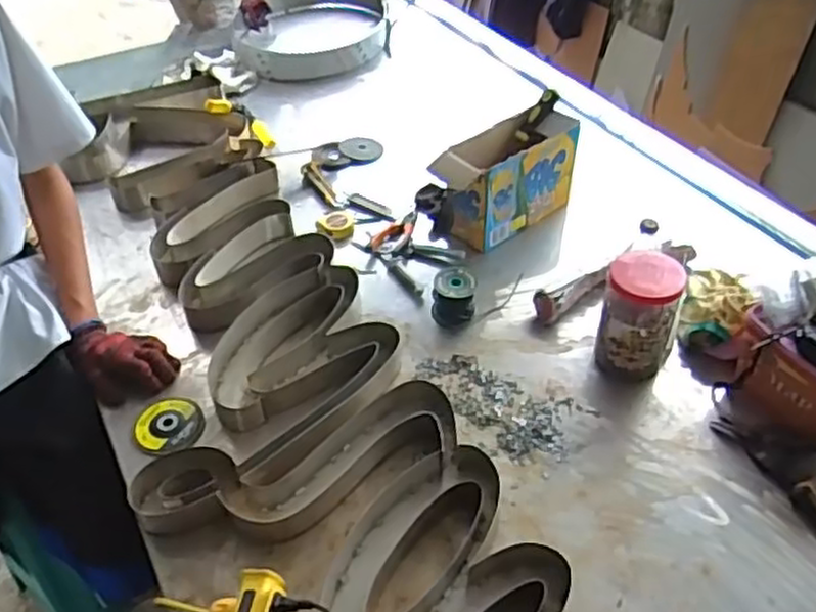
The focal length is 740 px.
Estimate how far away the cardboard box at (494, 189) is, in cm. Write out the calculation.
Opposite edges: (451, 200), (579, 135)
Actual size ≈ 26.1 cm
Size in pixels = √((579 − 451)² + (200 − 135)²) = 144 px
Depth = focal length × actual size / size in pixels = 740 × 26.1 / 144 = 134.1 cm
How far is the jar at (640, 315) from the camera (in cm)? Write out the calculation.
Opposite edges: (653, 249), (629, 380)
Actual size ≈ 19.3 cm
Size in pixels = √((653 − 629)² + (380 − 249)²) = 133 px
Depth = focal length × actual size / size in pixels = 740 × 19.3 / 133 = 107.4 cm
